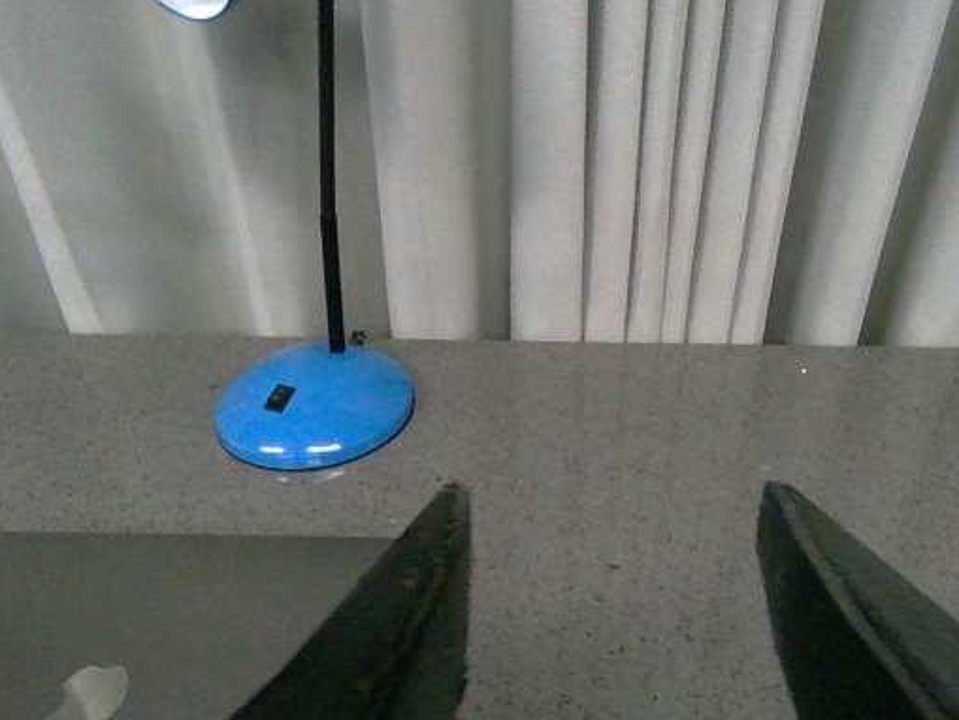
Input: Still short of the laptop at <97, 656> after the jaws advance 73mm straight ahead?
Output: yes
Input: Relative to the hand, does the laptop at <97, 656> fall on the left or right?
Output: Should be left.
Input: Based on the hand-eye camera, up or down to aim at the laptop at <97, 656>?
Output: Down, as the camera sees it.
